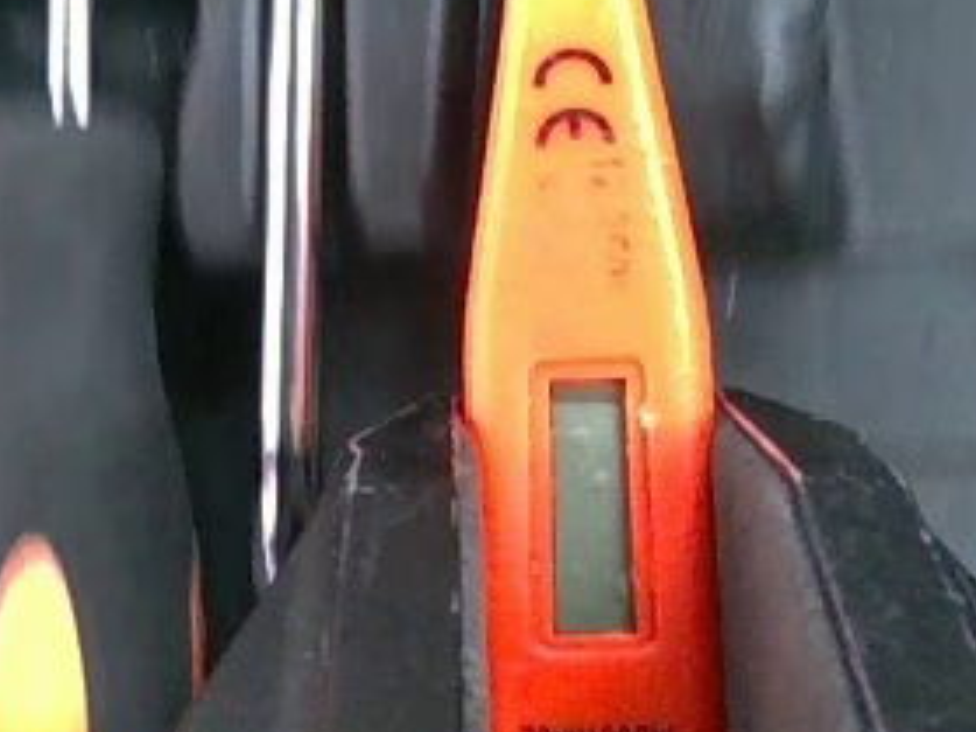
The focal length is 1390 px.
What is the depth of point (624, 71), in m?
0.10
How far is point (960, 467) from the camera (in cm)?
11.4
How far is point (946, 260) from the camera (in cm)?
11.9
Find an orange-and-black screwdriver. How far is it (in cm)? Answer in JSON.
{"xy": [36, 677], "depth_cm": 10.7}
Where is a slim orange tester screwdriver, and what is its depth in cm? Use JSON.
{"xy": [585, 401], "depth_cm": 9.1}
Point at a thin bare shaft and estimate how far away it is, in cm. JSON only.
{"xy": [292, 50], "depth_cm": 12.2}
